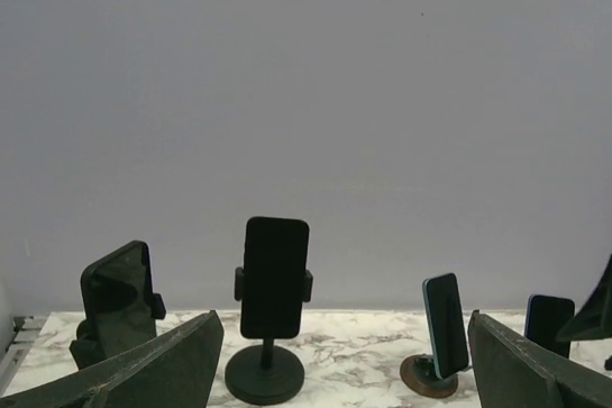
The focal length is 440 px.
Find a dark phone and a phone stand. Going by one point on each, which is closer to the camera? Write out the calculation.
Dark phone: pixel (116, 284), depth ≈ 34.7 cm
Phone stand: pixel (418, 372), depth ≈ 68.7 cm
Compare the depths: 34.7 < 68.7
Closer: dark phone
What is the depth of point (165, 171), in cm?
63.0
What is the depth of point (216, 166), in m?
0.645
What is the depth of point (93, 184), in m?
0.614
